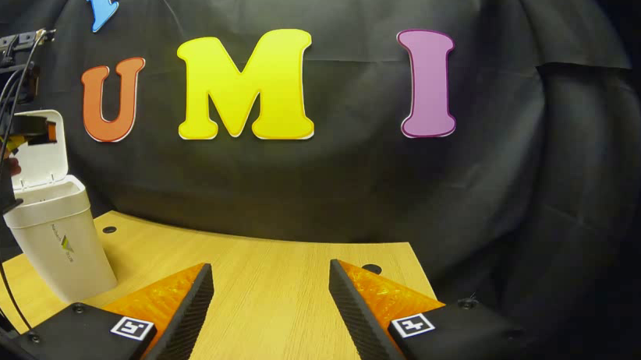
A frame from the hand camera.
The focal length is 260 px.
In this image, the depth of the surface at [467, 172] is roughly 24.3 in.
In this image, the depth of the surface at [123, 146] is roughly 23.5 in.
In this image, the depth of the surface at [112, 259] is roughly 18.9 in.
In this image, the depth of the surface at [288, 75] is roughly 21.1 in.
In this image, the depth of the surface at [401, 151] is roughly 23.5 in.
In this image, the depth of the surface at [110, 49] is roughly 19.7 in.
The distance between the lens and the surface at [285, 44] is 20.3 in.
